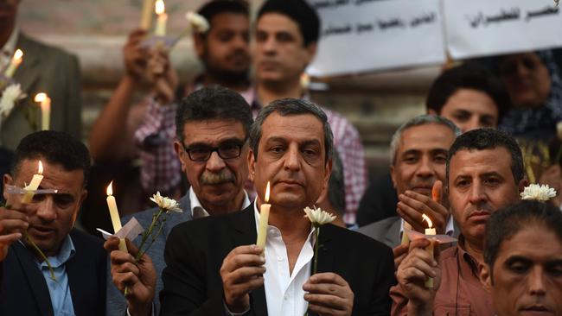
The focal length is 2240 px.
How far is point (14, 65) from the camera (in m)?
11.547
